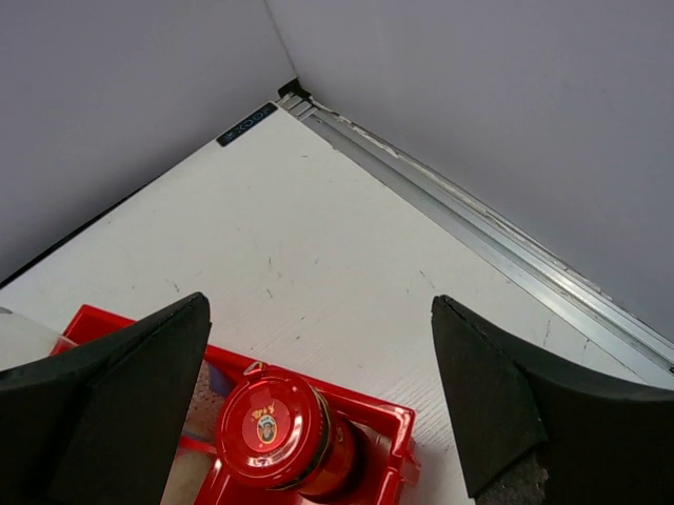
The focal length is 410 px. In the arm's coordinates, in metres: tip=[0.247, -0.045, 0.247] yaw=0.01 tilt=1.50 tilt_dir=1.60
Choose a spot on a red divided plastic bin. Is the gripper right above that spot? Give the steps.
Red divided plastic bin: at (384, 421)
Where the gripper would land: (402, 414)
Offset right in the image ≈ -0.015 m
Offset up in the image ≈ 0.000 m
Image right, in the arm's axes = (cos(yaw), sin(yaw)) = (cos(0.01), sin(0.01)) = (1.000, 0.010)
Image up, in the arm's axes = (-sin(yaw), cos(yaw)) = (-0.010, 1.000)
Move = offset right × image right + offset up × image up = -0.015 × (1.000, 0.010) + 0.000 × (-0.010, 1.000) = (-0.015, 0.000) m
New position = tip + move = (0.247, -0.045) + (-0.015, 0.000) = (0.232, -0.045) m
Distance to move = √((-0.015)² + 0.000²) = 0.015 m
Lined up (within 0.02 m)? 0.015 < 0.02, so yes
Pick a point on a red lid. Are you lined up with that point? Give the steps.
Red lid: at (272, 431)
Where the gripper would land: (402, 414)
Offset right in the image ≈ -0.065 m
Offset up in the image ≈ -0.018 m
Image right, in the arm's axes = (cos(yaw), sin(yaw)) = (cos(0.01), sin(0.01)) = (1.000, 0.010)
Image up, in the arm's axes = (-sin(yaw), cos(yaw)) = (-0.010, 1.000)
Move = offset right × image right + offset up × image up = -0.065 × (1.000, 0.010) + (-0.018) × (-0.010, 1.000) = (-0.065, -0.019) m
New position = tip + move = (0.247, -0.045) + (-0.065, -0.019) = (0.182, -0.064) m
Distance to move = √((-0.065)² + (-0.019)²) = 0.068 m
Lined up (within 0.02 m)? 0.068 ≥ 0.02, so no
